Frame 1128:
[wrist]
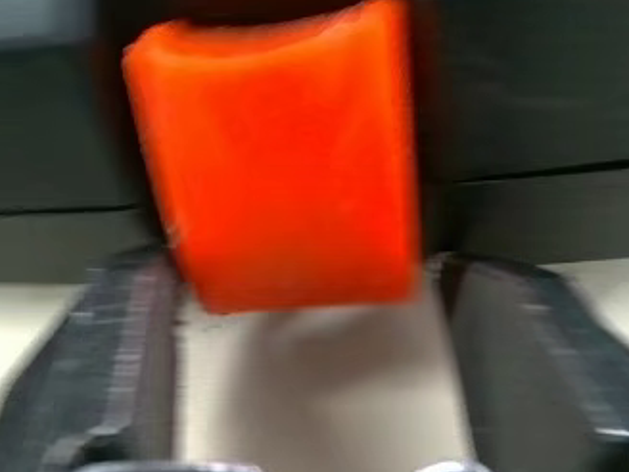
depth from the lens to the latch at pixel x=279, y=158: 81 millimetres
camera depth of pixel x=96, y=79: 84 millimetres
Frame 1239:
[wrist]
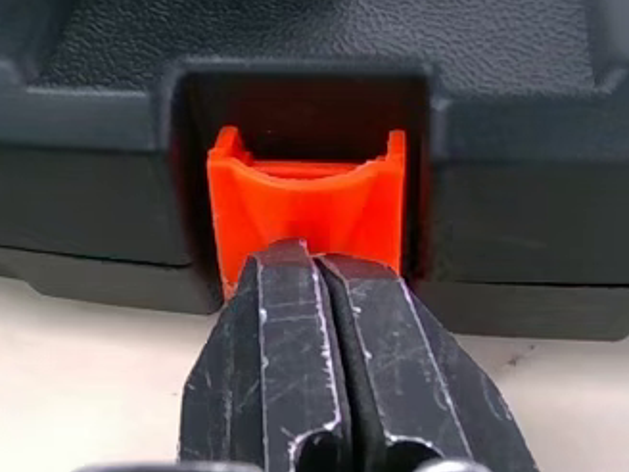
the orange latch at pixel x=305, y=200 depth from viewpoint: 98 millimetres
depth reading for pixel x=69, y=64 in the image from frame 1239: 114 millimetres
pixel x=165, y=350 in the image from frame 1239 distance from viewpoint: 149 millimetres
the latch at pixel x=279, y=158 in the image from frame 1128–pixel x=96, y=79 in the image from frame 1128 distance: 23 millimetres
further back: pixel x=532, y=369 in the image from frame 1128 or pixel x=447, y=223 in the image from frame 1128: pixel x=447, y=223 in the image from frame 1128
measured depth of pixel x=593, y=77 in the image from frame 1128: 86 millimetres
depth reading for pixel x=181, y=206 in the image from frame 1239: 118 millimetres
